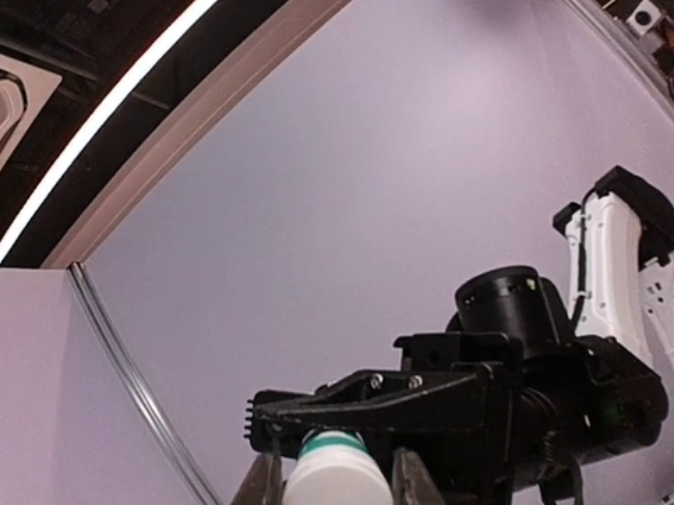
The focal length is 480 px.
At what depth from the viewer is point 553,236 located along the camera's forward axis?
62.9 centimetres

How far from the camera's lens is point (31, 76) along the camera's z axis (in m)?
1.629

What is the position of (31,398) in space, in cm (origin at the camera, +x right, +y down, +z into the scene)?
(-49.6, 24.3, 64.4)

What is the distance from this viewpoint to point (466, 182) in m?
0.672

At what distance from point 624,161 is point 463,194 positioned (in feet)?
0.812

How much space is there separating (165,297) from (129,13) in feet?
6.291

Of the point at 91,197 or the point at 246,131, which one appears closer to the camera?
the point at 246,131

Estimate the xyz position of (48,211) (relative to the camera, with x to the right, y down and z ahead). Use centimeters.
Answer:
(-173.6, -23.2, 249.7)

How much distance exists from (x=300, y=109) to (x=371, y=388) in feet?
2.111

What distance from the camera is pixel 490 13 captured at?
0.651m

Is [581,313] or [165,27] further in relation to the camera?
[165,27]

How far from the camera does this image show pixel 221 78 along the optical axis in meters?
2.082

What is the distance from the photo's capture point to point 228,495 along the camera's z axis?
0.806 m

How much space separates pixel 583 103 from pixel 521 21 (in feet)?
0.527

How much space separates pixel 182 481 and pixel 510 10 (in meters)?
1.003

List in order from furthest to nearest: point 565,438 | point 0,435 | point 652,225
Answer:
point 0,435
point 652,225
point 565,438

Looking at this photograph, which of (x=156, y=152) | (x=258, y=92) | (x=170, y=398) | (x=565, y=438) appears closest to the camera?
(x=565, y=438)

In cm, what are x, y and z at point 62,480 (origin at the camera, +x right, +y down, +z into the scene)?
(-42.2, 35.7, 59.6)

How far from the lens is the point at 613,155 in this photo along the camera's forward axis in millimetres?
598

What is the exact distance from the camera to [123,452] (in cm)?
73.8

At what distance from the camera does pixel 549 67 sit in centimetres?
62.6

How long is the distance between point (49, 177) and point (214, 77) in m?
0.912

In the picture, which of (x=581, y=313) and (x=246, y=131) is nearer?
(x=581, y=313)
